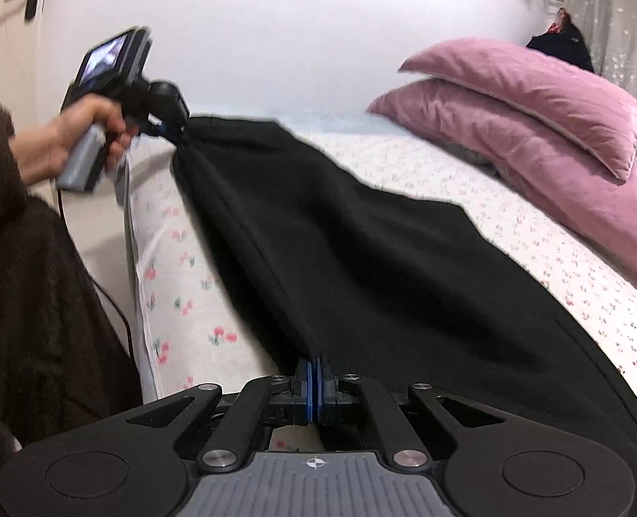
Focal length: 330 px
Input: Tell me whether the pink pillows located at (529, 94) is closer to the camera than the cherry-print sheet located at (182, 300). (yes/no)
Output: no
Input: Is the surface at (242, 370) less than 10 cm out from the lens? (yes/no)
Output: no
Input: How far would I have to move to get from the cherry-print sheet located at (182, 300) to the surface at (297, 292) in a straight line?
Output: 0.088 m
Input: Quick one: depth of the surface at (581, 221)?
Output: 0.481 m
